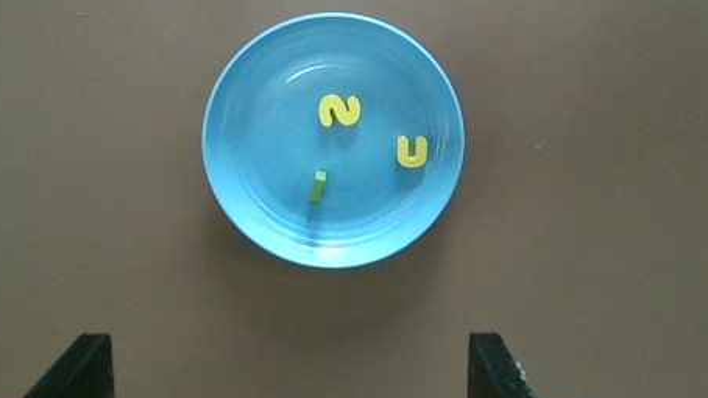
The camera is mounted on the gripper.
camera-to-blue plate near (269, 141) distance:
18.6 inches
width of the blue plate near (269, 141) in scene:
7.7 inches
